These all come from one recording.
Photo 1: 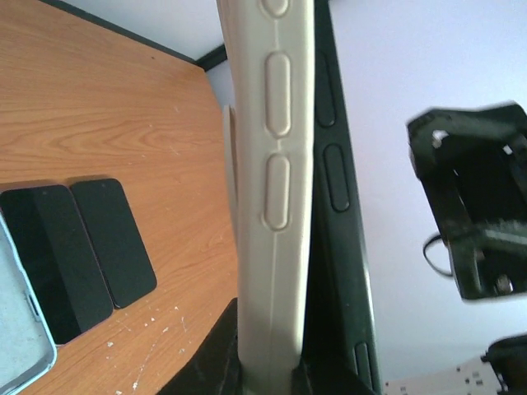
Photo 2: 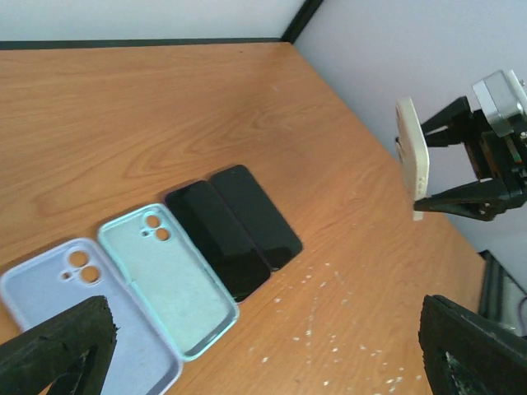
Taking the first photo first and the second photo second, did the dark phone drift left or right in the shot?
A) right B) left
A)
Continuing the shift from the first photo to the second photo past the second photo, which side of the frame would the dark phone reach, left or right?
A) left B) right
B)
